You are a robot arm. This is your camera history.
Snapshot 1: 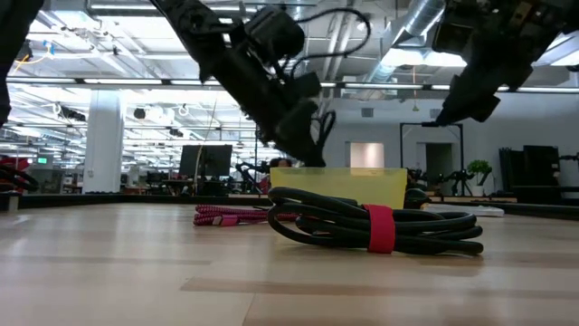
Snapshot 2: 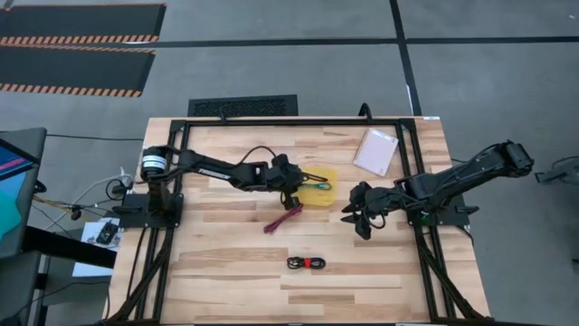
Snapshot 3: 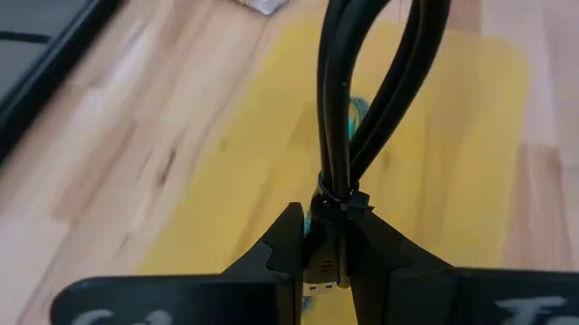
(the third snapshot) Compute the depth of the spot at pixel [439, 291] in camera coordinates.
4 centimetres

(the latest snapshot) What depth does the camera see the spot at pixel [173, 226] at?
20 centimetres

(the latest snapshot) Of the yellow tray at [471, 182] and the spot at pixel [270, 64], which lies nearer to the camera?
The yellow tray at [471, 182]

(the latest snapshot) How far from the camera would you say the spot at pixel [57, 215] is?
21 centimetres

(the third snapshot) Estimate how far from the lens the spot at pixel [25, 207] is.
22 centimetres

